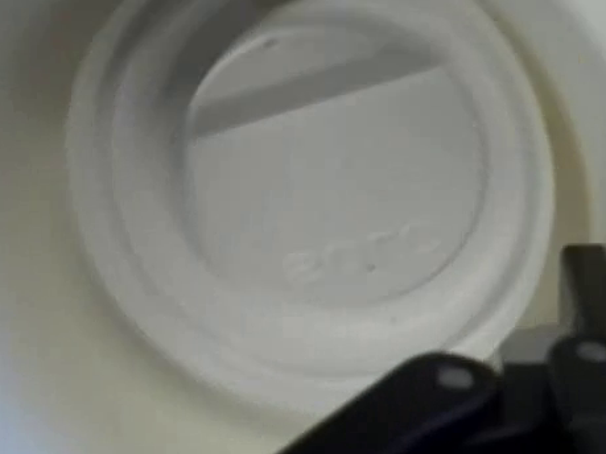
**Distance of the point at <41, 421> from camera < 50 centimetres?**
Yes.

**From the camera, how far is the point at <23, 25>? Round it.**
About 18 centimetres.

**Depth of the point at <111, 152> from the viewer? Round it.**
About 20 centimetres.

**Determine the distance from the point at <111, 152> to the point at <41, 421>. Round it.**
About 5 centimetres.

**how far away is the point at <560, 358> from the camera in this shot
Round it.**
About 12 centimetres.

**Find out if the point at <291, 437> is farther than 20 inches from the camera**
No.

